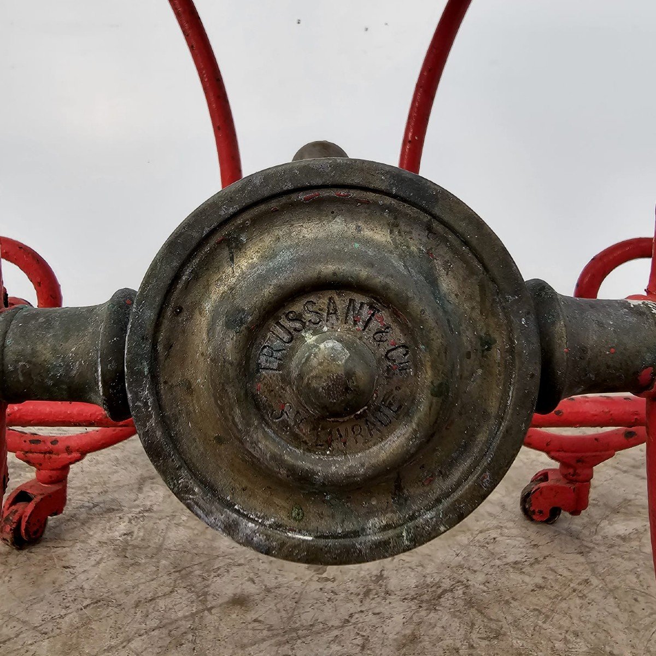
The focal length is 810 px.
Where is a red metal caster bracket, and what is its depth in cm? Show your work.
Position in the image: (577, 458)
Endpoints: (525, 515), (632, 398)
Apparent size = √((632 − 525)² + (515 − 398)²) = 159 px
Actual size ≈ 10.6 cm
Distance = focal length × actual size ÷ apparent size = 810 × 10.6 ÷ 159 = 54.0 cm
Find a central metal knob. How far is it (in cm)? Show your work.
Position in the image: (334, 374)
Endpoints: (319, 334), (349, 414)
Apparent size = √((349 − 319)² + (414 − 334)²) = 85 px
Actual size ≈ 3.4 cm
Distance = focal length × actual size ÷ apparent size = 810 × 3.4 ÷ 85 = 32.4 cm
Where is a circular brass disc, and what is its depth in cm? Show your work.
Position in the image: (333, 361)
Endpoints: (130, 381), (537, 341)
Apparent size = √((537 − 130)² + (381 − 341)²) = 409 px
Actual size ≈ 16.9 cm
Distance = focal length × actual size ÷ apparent size = 810 × 16.9 ÷ 409 = 33.5 cm
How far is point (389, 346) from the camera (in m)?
0.331
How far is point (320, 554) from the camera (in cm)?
33.5
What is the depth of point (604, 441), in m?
0.528
